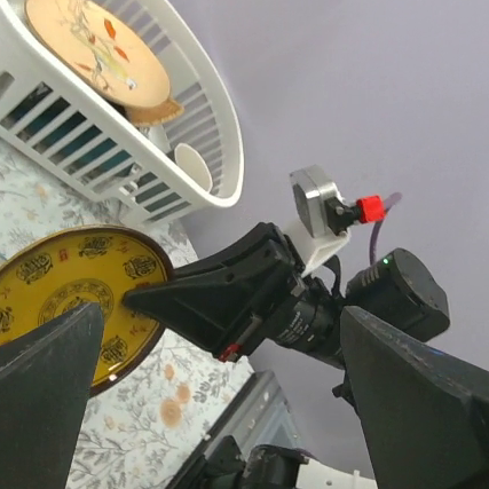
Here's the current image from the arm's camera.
On the screen, to get to the basket at (47, 112), which vertical direction does the yellow brown-patterned round plate at (78, 266) need to take?
Answer:
up
Assess: does a 15 centimeters forward motion of the gripper take the fingertips past the yellow brown-patterned round plate at (78, 266)?
Answer:
Yes
To bring the yellow brown-patterned round plate at (78, 266) into line with the stationary gripper, toward which side of the picture should it be moved?
Answer:
right
